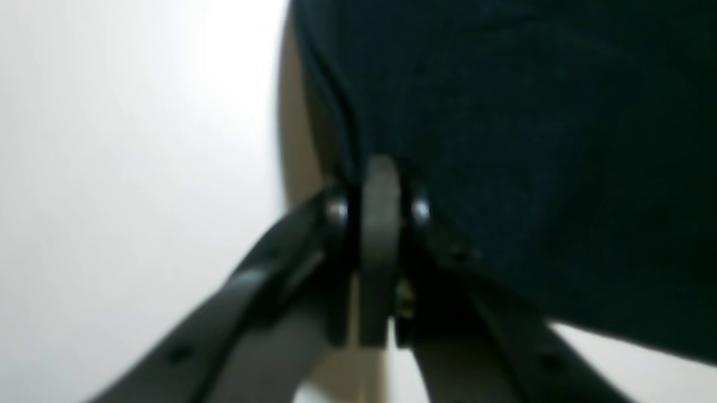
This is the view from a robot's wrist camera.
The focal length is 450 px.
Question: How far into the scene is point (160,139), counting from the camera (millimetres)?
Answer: ~130mm

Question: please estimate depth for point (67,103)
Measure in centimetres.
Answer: ~12.5cm

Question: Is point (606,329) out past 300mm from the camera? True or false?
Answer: false

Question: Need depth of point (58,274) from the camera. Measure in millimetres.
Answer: ~118mm

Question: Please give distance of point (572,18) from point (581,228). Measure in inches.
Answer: ~3.3in

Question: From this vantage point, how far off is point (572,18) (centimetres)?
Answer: ~18.0cm

